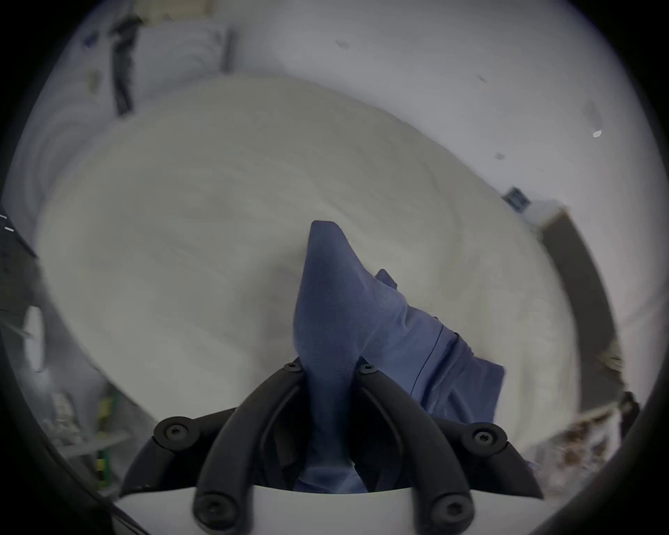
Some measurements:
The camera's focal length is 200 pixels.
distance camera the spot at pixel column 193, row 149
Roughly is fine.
Around 26 cm.
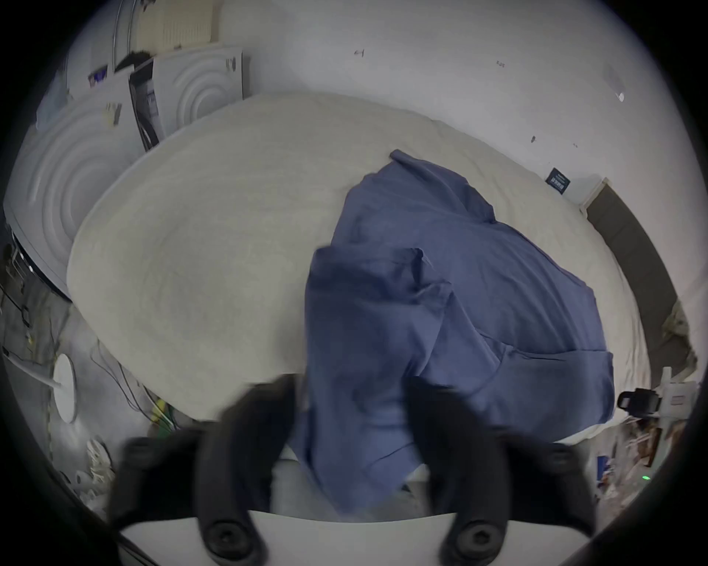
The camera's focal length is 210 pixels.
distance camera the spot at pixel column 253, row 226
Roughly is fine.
Around 24 cm.
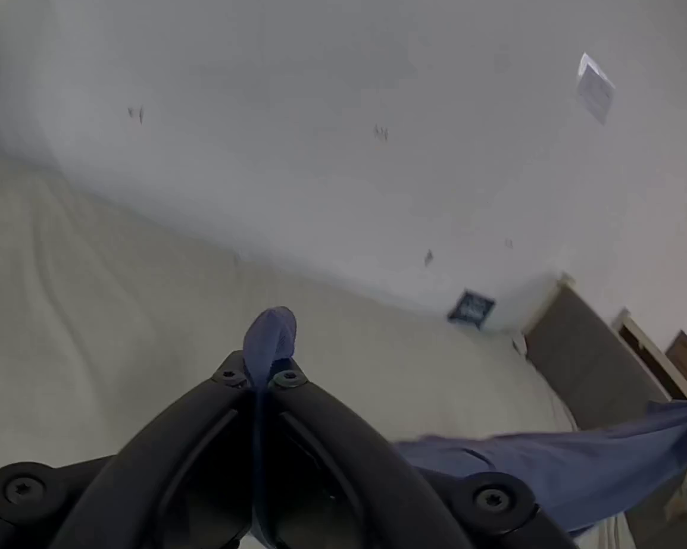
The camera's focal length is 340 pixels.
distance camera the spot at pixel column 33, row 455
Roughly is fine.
Around 26 cm.
